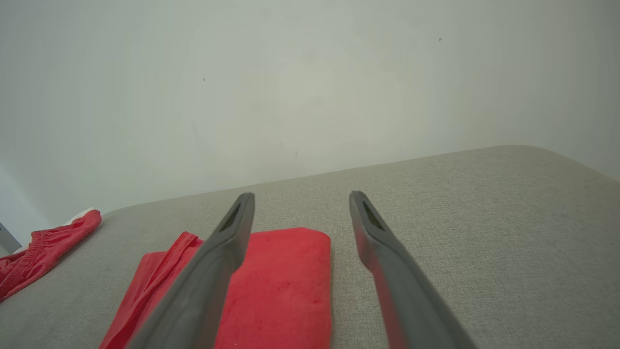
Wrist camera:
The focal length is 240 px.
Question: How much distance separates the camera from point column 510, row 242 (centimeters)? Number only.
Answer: 23.3

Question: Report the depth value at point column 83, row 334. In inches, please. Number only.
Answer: 9.9

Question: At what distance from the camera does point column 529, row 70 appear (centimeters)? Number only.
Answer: 51.2

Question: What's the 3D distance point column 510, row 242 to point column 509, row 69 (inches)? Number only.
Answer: 19.1

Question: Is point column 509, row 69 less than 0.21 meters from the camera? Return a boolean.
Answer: False

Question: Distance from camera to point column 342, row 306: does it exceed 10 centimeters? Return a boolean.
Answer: True

